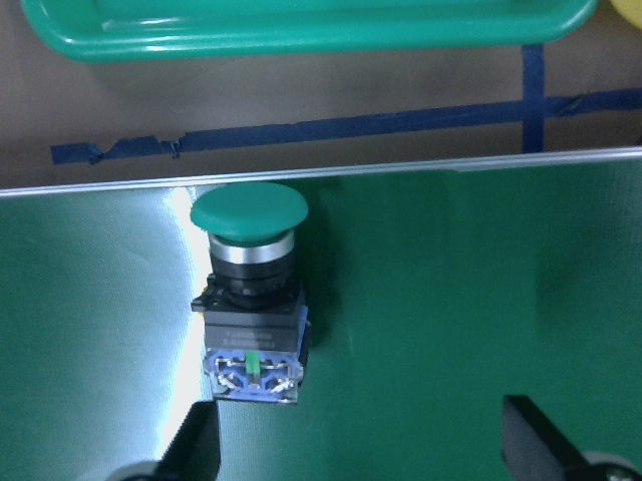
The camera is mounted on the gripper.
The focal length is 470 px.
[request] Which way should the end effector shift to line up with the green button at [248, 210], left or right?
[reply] Left.
